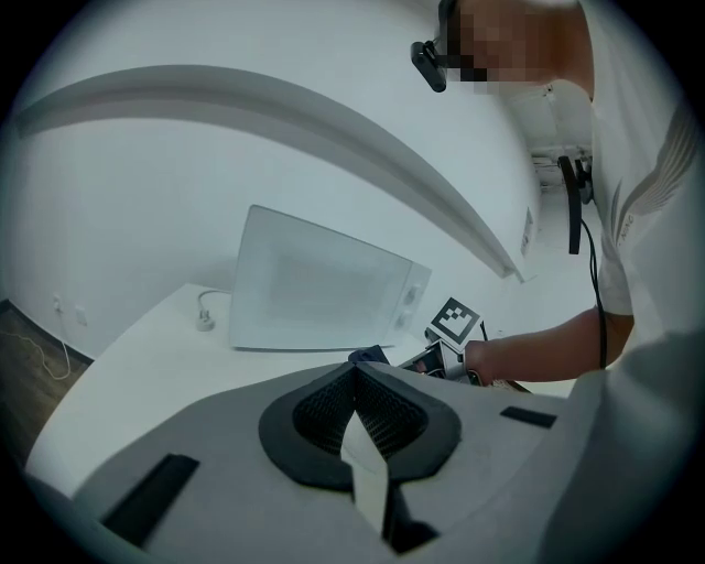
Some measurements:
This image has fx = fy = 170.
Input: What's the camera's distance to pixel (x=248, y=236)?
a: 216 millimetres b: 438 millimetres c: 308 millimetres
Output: a
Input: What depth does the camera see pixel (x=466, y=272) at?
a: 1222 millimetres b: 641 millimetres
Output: a
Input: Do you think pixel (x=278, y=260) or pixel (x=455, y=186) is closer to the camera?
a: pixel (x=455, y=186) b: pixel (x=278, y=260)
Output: b
